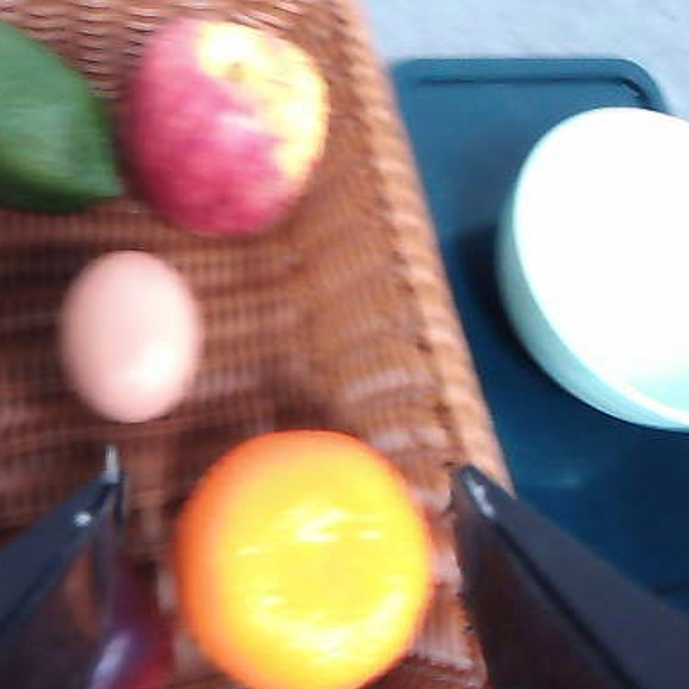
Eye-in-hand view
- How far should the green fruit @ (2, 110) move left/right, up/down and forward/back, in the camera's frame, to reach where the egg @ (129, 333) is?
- Right 42 millimetres, down 72 millimetres and back 5 millimetres
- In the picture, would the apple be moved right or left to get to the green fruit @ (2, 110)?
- Left
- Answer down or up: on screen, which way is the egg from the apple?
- Down
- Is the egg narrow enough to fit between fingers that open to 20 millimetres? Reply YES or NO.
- NO
